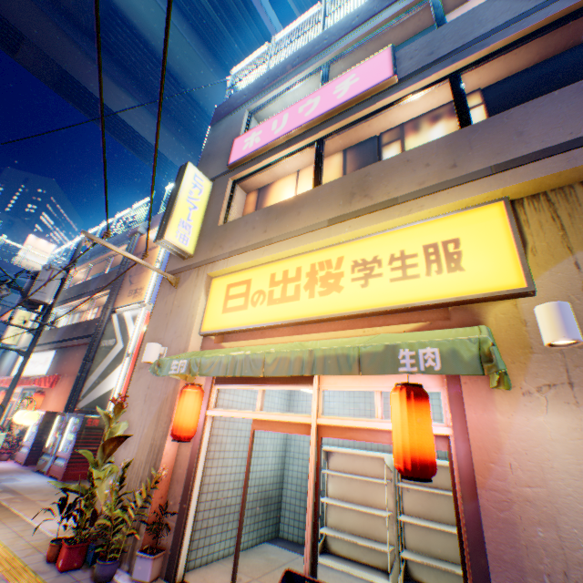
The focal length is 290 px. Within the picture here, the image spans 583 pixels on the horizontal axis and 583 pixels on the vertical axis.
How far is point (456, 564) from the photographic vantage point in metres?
4.87

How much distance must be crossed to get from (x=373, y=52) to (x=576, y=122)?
5931 millimetres

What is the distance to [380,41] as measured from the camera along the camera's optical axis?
7422mm

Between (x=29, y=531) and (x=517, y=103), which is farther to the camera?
(x=29, y=531)

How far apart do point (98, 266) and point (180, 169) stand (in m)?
16.5

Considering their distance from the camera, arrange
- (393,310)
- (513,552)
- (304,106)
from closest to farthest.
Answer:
(513,552) → (393,310) → (304,106)

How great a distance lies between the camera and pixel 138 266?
49.2 ft

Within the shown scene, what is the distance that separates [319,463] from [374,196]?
4241mm

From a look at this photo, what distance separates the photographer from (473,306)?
3.71 m

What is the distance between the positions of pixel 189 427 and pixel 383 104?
727cm

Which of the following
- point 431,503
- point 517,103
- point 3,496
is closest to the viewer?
point 517,103

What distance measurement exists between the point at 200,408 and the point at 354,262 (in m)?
3.92

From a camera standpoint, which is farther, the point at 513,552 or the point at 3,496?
the point at 3,496

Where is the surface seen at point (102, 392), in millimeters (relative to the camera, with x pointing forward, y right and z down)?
(11961, -7756, 4130)

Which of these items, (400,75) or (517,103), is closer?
(517,103)

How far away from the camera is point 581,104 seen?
3.71 m

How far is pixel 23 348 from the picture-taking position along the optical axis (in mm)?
20406

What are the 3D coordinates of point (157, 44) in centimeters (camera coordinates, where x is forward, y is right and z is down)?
(1912, -882, -1623)

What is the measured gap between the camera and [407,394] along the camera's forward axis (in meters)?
3.34

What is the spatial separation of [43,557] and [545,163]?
9528 mm

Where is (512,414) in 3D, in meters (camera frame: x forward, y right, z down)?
(3.09, 2.34, 1.31)

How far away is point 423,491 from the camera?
5.56 meters

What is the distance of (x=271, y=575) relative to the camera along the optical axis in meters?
4.99
